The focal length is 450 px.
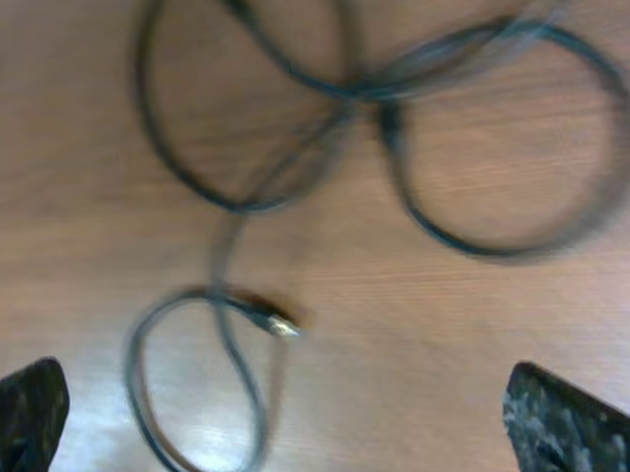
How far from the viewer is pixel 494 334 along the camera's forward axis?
227 millimetres

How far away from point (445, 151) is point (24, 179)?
13.20 inches

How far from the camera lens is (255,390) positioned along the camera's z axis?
0.28 metres

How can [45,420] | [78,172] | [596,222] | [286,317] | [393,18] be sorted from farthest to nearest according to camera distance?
[78,172]
[286,317]
[393,18]
[596,222]
[45,420]

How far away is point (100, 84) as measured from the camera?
317 millimetres

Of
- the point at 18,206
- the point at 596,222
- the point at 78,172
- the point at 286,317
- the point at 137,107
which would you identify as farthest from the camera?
the point at 18,206

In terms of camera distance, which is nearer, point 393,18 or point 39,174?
point 393,18

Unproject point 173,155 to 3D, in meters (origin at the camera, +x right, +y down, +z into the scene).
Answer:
(-0.096, -0.054, 0.295)

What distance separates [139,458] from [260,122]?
26.0 cm

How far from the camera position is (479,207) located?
225mm

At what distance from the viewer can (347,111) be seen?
0.25 meters

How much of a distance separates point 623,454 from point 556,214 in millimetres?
166

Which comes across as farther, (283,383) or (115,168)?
(115,168)

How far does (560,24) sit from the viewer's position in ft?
0.68

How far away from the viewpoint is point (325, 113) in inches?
9.94

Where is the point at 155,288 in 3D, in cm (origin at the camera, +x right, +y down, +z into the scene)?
(-11.2, 3.7, 30.8)

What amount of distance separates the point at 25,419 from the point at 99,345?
28.3 centimetres

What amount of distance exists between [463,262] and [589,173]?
0.223ft

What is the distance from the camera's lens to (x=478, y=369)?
9.07 inches

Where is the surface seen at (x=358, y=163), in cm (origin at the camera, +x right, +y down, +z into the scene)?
(2.4, -4.0, 24.7)

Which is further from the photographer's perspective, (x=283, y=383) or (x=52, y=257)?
(x=52, y=257)

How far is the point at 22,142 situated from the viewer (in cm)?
35.5

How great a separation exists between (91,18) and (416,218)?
27.9cm
